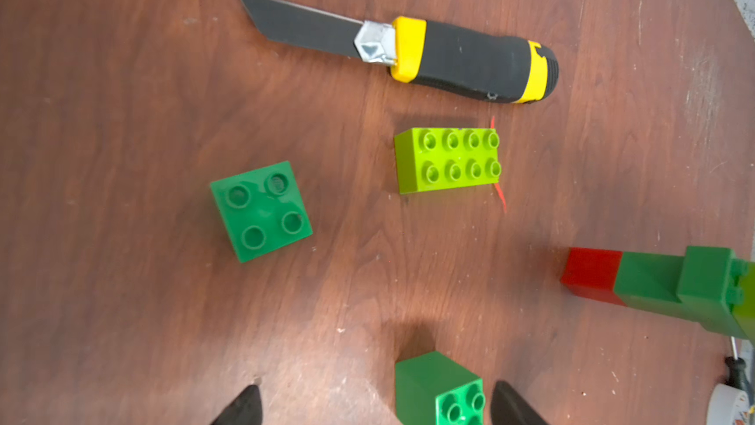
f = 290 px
In this wrist-cam shot, is the black-and-yellow utility knife at pixel (420, 52) right of the fingers? Return a boolean.

True

In the robot's wrist image, does the tool tip move up or down to aim at the black-and-yellow utility knife at pixel (420, 52)?

Up.

Distance of the black-and-yellow utility knife at pixel (420, 52) from the lens?

Approx. 158 mm.

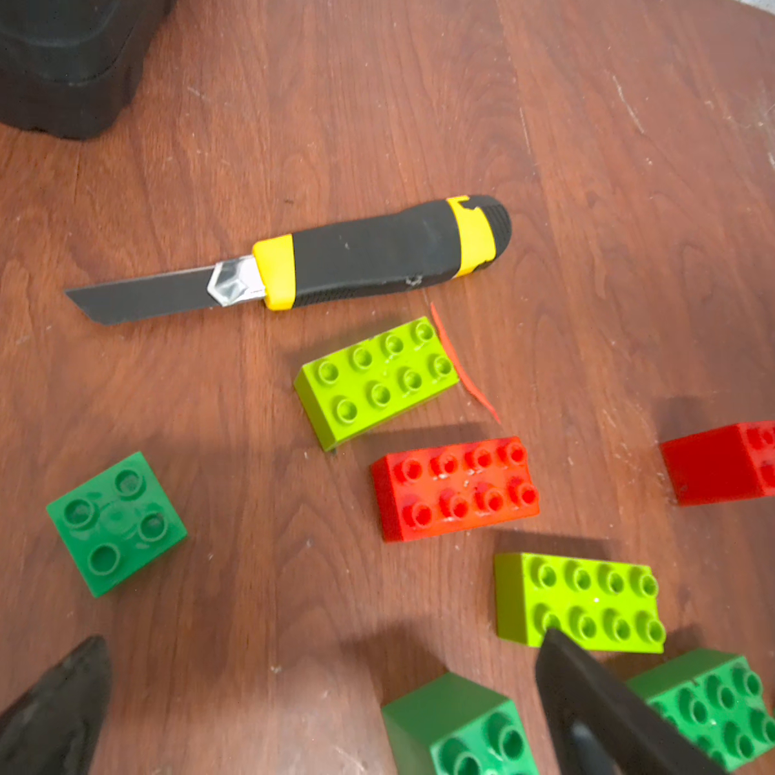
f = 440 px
In this wrist-cam shot, is the utility knife at pixel (355, 263) right of the fingers? Return a boolean.

True

In the robot's wrist image, does the tool tip move up or down to aim at the utility knife at pixel (355, 263)?

Up.

Distance of the utility knife at pixel (355, 263) from the lens?

Approx. 197 mm.

